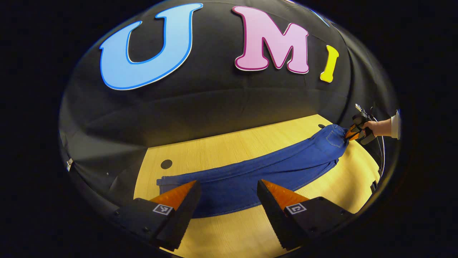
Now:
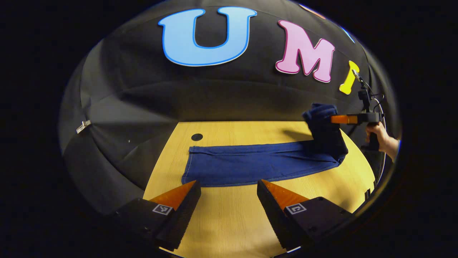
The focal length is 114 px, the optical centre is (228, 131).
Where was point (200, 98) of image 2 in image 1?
[157, 121]
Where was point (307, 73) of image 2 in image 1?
[279, 66]
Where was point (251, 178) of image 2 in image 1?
[230, 208]
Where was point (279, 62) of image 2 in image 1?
[240, 58]
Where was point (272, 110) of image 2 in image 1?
[245, 117]
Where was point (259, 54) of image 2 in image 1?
[210, 53]
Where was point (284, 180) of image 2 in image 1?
hidden
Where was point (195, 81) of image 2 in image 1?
[144, 104]
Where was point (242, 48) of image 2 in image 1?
[185, 51]
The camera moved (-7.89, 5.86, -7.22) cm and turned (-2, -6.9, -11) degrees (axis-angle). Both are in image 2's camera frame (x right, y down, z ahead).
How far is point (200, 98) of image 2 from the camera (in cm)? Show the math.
Match in image 1: (157, 121)
Lens distortion: too large to triangulate
Estimated depth ≈ 43.5 cm
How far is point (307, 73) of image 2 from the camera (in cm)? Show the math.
Match in image 1: (279, 66)
Lens distortion: too large to triangulate
Estimated depth ≈ 33.4 cm
